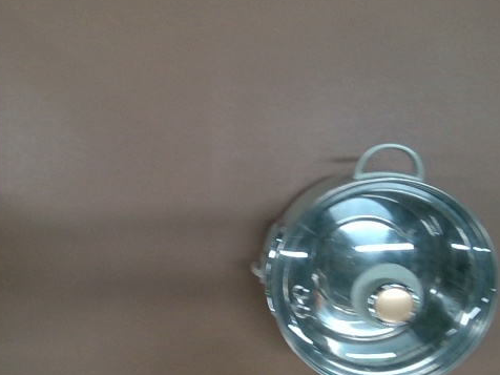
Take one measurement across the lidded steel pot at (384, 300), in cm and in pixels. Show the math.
True size ≈ 24.2 cm
Edge pixels: (297, 354), (462, 205)
Apparent size = √((462 − 297)² + (354 − 205)²) = 222 px
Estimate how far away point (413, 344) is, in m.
0.496
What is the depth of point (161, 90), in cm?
56.2
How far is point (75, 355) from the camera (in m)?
0.641
